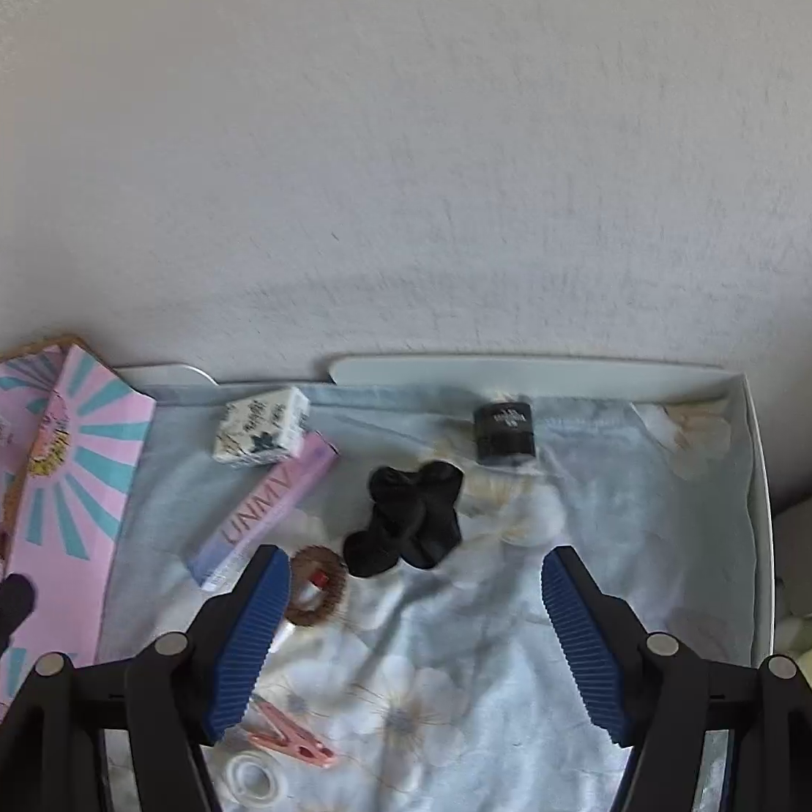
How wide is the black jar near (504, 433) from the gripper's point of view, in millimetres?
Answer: about 33 mm
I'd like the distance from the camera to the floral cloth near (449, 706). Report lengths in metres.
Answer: about 0.195 m
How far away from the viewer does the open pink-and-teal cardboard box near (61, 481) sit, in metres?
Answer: about 0.247 m
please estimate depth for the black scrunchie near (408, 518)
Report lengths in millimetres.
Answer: about 217 mm
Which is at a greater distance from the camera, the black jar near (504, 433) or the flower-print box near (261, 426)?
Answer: the flower-print box
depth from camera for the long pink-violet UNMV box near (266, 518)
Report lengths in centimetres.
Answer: about 25.7 cm
